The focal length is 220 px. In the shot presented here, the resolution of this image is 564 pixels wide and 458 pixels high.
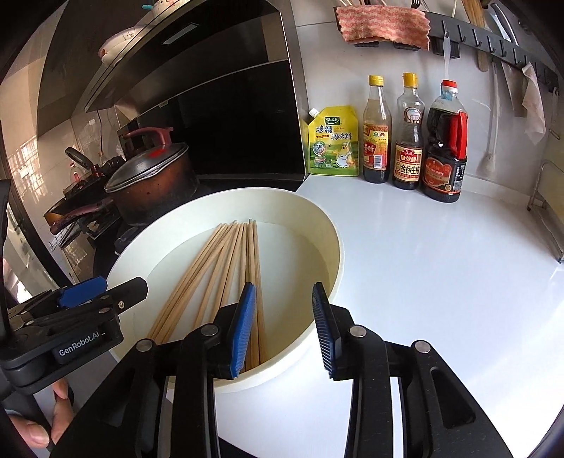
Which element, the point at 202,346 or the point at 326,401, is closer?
the point at 202,346

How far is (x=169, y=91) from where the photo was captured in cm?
49.1

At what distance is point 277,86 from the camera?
389mm

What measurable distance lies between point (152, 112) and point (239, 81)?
0.39 meters

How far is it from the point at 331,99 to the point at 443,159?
29.4 centimetres

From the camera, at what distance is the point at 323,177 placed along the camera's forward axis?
510 millimetres

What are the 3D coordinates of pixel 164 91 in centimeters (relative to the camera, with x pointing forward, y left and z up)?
(49.6, 38.3, 48.3)

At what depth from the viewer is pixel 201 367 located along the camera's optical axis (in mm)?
57

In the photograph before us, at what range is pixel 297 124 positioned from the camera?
435mm

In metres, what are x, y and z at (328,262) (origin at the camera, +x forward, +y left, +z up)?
(0.249, -0.053, -0.026)

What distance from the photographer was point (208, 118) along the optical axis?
508 millimetres

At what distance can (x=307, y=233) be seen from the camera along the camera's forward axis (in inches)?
11.56

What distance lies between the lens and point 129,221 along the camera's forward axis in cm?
34.1

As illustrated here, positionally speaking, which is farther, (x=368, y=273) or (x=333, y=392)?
(x=368, y=273)

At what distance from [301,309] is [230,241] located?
6.24 inches

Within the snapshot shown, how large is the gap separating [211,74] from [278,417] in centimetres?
67.5

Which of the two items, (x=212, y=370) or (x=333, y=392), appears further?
(x=333, y=392)
